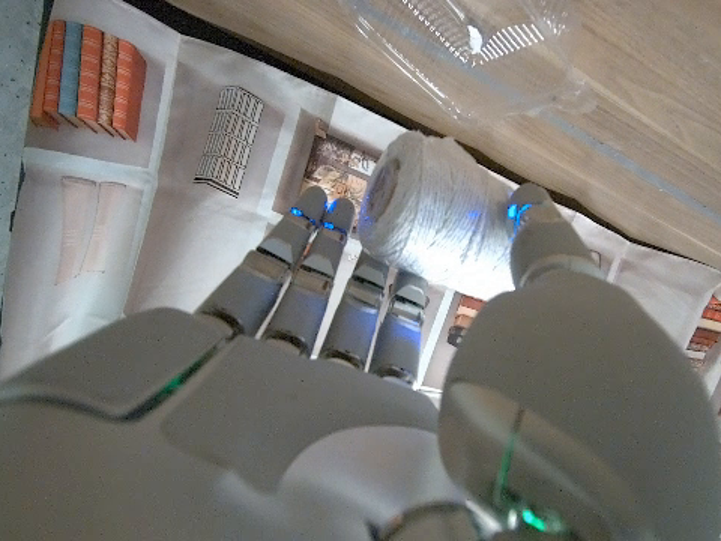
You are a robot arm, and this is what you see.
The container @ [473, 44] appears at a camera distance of 10.3 inches.
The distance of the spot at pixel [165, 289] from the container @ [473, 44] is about 19.3 inches.
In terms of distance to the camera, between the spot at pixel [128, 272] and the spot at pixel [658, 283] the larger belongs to the spot at pixel [658, 283].
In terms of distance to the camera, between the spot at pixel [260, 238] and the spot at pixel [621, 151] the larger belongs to the spot at pixel [260, 238].
